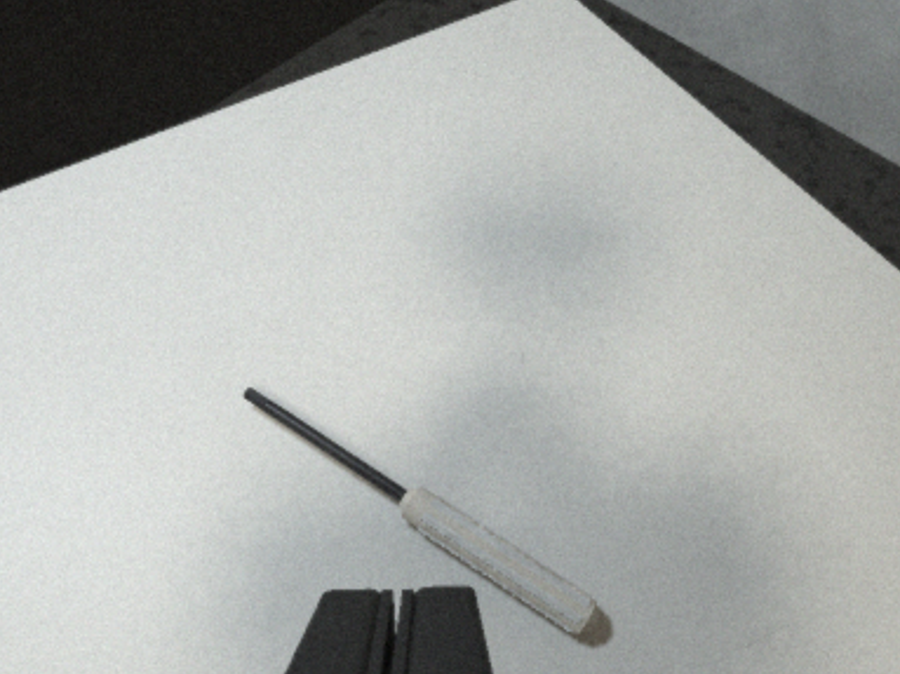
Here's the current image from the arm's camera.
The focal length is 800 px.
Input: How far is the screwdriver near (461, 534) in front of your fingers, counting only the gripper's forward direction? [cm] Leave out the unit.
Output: 16.4
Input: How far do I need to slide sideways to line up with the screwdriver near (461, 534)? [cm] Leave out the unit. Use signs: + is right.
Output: 0.4
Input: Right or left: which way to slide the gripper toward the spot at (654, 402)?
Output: right
